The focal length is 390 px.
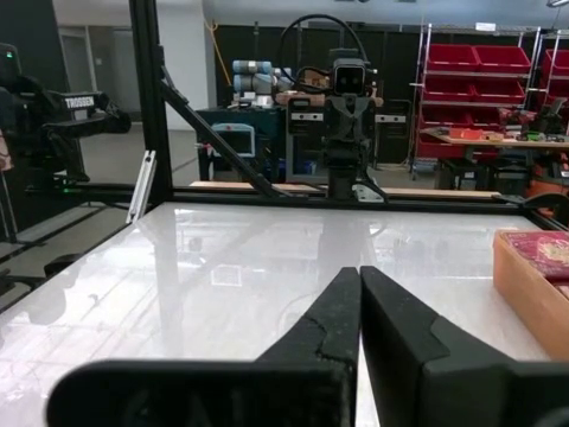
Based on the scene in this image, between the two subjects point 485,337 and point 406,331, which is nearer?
point 406,331

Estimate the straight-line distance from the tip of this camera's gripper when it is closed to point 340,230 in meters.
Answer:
0.531

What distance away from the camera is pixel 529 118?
3046mm

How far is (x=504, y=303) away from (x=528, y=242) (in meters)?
0.077

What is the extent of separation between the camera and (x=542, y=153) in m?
2.913

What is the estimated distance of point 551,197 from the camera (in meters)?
0.683

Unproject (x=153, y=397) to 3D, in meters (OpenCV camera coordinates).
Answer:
(-0.012, 0.017, 0.036)

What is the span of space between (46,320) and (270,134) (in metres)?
2.512

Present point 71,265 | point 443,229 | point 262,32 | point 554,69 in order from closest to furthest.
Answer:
1. point 71,265
2. point 443,229
3. point 554,69
4. point 262,32

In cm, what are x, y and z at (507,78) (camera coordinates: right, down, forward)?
(241.6, -145.7, 391.0)

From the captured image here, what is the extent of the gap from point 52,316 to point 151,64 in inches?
18.40

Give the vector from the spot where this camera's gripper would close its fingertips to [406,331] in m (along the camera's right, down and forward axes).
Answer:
(0.000, 0.002, -0.042)

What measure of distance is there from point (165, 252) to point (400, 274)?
1.072ft

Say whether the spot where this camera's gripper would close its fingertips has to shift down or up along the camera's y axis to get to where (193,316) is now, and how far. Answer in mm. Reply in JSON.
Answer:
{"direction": "down", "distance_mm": 88}

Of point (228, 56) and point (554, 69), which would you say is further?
point (228, 56)

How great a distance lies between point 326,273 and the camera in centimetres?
49.6

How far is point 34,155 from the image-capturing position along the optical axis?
0.789 metres

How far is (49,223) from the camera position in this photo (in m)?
3.071

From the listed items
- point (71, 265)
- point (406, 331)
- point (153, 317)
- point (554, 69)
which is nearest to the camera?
point (406, 331)

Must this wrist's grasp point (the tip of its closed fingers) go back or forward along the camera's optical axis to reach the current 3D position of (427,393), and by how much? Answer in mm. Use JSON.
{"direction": "back", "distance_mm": 53}

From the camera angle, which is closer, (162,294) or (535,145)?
(162,294)

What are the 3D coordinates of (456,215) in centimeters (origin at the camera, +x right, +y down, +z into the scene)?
(33.4, 0.4, 71.0)

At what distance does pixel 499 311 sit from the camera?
40.8 centimetres

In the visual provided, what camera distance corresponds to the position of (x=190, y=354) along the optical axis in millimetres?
352

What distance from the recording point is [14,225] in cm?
273.1

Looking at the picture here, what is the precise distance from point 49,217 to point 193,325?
10.523 feet

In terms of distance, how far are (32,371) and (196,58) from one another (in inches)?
195.40
